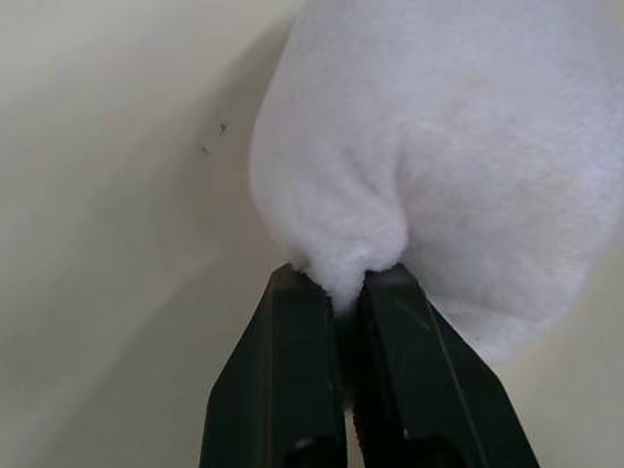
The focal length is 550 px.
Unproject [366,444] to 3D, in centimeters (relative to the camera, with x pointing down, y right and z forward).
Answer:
(2.7, 0.7, 7.2)

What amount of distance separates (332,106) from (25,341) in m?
0.080

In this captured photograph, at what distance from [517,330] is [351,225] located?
3.6 cm

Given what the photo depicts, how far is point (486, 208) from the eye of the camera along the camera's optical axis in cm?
8.2

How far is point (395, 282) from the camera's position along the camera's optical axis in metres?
0.074

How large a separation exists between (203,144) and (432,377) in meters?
0.084

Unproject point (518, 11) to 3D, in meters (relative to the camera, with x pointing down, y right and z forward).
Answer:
(-0.033, 0.031, 0.082)

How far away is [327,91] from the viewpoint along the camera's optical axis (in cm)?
7.9

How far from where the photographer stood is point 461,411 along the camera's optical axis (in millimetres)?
62

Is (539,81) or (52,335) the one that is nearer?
(539,81)

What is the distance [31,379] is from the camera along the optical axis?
107 millimetres

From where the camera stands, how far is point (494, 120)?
0.078 meters

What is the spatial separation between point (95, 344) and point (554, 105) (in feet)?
0.303

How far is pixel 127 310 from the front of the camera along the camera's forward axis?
0.111 m

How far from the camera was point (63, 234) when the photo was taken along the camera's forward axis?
0.121m

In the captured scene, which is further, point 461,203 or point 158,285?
point 158,285

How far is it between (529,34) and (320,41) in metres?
0.031

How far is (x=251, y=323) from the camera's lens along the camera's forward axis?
0.234 ft

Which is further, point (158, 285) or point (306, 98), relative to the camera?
point (158, 285)

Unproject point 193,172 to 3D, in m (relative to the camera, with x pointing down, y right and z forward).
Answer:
(-0.014, -0.027, 0.125)

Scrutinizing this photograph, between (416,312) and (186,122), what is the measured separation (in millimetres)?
84
